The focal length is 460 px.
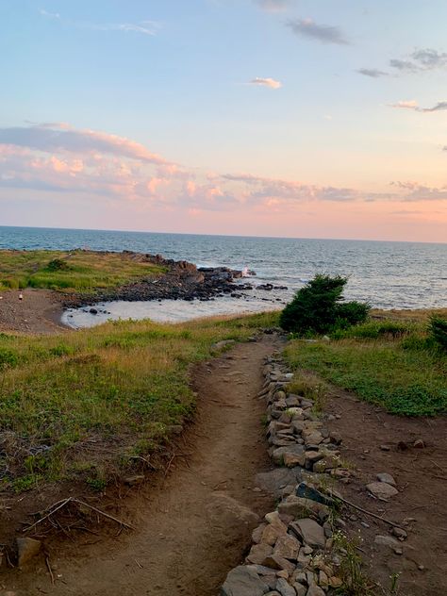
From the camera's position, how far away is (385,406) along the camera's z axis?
34.2 feet

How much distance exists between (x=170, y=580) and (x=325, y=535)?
6.58 feet

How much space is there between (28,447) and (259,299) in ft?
142

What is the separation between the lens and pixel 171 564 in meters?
5.71

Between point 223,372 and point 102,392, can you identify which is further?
point 223,372

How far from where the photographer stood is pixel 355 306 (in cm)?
2150

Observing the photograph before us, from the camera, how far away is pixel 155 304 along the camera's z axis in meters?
45.8

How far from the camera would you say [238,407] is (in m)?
11.3

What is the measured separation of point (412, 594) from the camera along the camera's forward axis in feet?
16.3

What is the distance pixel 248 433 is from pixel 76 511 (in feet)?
13.9

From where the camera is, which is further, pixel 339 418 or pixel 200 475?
pixel 339 418

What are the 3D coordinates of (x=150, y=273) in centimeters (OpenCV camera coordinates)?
(-1075, -367, 6719)

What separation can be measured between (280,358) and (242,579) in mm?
10337

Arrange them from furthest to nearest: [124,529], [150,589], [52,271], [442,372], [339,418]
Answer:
[52,271]
[442,372]
[339,418]
[124,529]
[150,589]

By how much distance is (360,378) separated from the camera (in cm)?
1215

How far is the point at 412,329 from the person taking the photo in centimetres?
1827

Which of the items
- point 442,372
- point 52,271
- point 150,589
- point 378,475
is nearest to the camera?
point 150,589

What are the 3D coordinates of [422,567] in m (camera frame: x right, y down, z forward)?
(2.35, 3.18, 5.40)

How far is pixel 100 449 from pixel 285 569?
3976 millimetres

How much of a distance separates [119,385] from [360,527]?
6.55 meters

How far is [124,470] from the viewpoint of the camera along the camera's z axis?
24.5 feet

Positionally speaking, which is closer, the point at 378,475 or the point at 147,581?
the point at 147,581

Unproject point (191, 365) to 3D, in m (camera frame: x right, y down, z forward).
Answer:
(-0.97, 2.08, 14.10)
